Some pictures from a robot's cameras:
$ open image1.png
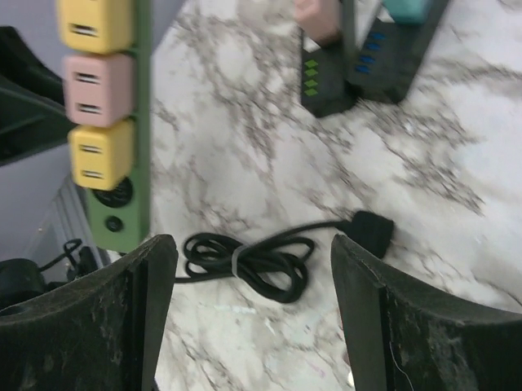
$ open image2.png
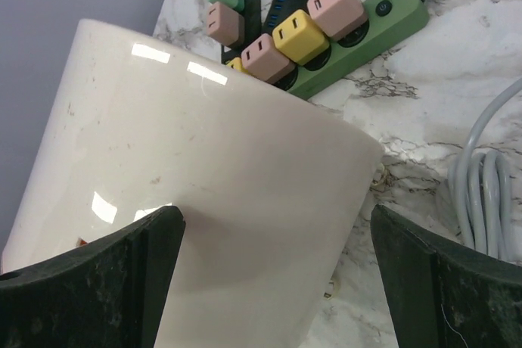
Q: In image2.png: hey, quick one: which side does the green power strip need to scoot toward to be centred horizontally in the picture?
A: left
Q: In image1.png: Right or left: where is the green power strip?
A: left
